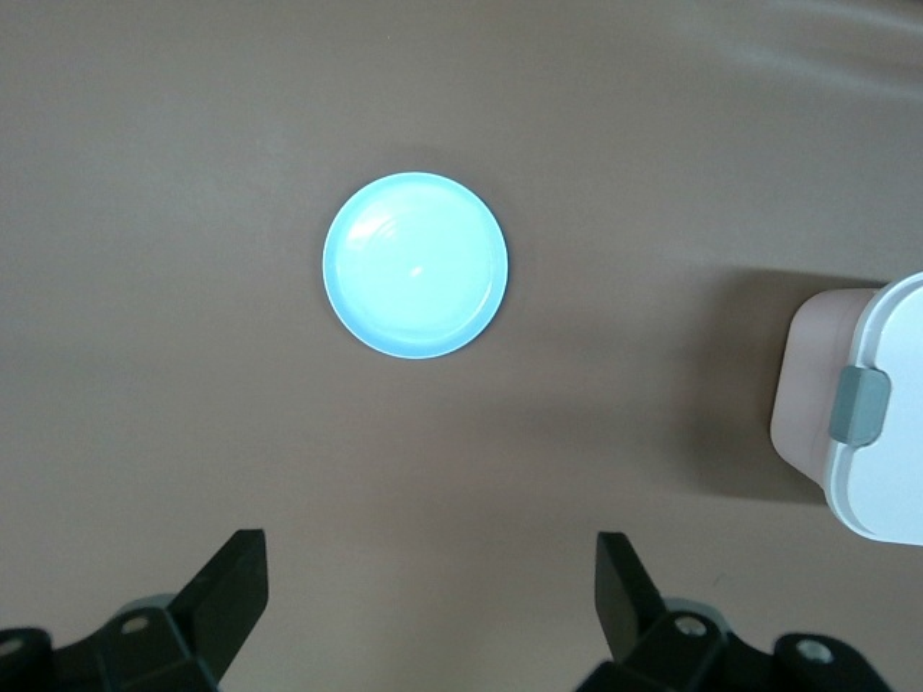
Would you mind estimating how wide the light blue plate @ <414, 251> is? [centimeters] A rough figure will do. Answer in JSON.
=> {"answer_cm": 18}
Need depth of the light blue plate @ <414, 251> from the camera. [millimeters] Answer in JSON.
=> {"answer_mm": 572}
